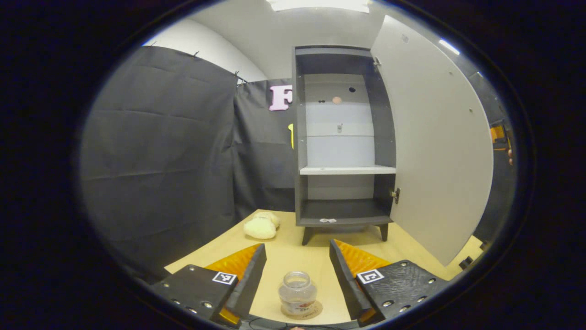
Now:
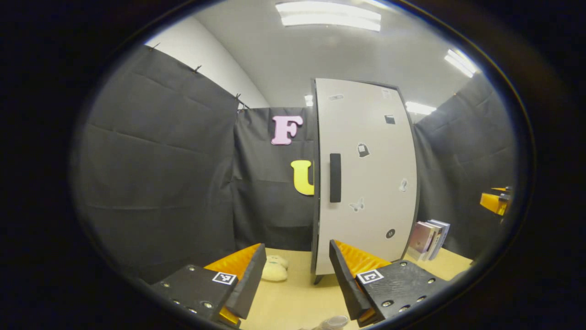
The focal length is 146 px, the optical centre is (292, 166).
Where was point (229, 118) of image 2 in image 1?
[228, 91]
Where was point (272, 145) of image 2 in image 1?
[270, 111]
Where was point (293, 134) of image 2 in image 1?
[290, 100]
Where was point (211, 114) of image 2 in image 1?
[210, 87]
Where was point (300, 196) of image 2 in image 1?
hidden
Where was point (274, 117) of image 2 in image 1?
[272, 87]
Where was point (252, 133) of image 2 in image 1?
[251, 102]
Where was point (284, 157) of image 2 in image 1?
[281, 121]
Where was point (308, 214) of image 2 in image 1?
hidden
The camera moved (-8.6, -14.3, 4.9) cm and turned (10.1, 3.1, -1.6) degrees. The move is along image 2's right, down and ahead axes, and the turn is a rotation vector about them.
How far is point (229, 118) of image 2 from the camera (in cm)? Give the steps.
Match in image 1: (228, 91)
Lens distortion: too large to triangulate
Depth by eye ≈ 122.0 cm
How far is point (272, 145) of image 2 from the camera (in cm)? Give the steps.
Match in image 1: (270, 111)
Lens distortion: too large to triangulate
Depth by eye ≈ 130.5 cm
